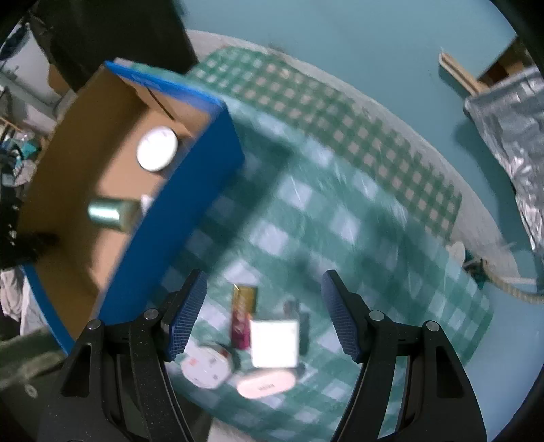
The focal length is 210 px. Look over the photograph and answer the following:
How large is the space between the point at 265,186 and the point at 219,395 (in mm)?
288

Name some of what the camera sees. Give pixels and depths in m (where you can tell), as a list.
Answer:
- white round plug (206, 369): 0.195 m
- silver bag (510, 119)
- white square charger (274, 343): 0.190 m
- rope (503, 286)

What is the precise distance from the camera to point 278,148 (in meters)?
0.244

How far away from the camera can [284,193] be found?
0.238 meters

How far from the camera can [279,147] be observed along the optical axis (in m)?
0.244

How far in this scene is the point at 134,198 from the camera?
0.803ft

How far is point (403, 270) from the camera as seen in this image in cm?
21.7

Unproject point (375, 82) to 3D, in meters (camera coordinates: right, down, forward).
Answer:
(0.342, -0.423, 0.473)

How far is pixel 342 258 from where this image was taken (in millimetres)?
225

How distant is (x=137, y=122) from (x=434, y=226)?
0.838m

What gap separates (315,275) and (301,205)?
81 mm

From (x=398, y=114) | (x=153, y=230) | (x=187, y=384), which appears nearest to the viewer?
(x=153, y=230)

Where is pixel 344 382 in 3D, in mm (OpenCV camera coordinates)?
(108, 218, 202)

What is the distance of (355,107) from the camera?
57.9 cm

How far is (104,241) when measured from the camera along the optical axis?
242 millimetres

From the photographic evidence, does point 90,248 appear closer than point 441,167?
Yes

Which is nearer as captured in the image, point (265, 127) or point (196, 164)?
point (196, 164)

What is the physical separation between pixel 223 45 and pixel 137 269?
951 millimetres
